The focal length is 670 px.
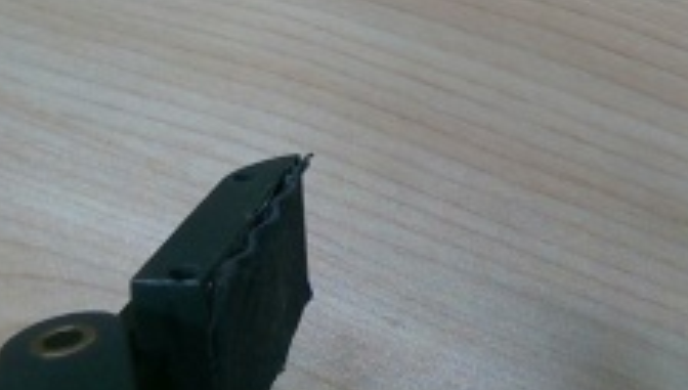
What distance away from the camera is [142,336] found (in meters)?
0.068

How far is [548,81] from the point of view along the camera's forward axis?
155 millimetres

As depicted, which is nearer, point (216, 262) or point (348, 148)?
point (216, 262)

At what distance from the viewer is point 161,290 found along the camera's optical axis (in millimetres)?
66

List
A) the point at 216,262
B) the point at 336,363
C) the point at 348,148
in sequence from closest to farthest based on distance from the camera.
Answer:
the point at 216,262
the point at 336,363
the point at 348,148

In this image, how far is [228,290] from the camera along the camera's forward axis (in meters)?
0.070

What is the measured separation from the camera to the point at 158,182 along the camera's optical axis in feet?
0.502

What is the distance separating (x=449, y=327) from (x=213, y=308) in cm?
7.3

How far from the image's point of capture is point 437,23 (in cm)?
16.7

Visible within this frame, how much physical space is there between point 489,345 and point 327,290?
0.112 feet

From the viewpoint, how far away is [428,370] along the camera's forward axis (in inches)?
5.02

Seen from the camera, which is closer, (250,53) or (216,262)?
(216,262)

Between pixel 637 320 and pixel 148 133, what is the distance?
0.372ft

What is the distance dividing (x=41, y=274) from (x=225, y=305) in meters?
0.090

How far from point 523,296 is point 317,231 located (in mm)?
45

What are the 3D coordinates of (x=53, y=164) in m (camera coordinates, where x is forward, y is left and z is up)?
(0.158, 0.062, 0.007)

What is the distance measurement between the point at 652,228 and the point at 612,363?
0.031 meters

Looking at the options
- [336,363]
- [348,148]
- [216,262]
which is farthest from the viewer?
[348,148]

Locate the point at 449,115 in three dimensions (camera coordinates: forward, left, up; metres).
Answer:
(0.154, -0.025, 0.019)

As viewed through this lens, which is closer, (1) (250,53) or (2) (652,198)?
(2) (652,198)

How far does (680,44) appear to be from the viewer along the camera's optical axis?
0.157 metres

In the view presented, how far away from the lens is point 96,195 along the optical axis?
15.3 centimetres

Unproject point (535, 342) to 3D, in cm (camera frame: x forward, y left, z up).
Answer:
(12.7, -3.7, -2.9)
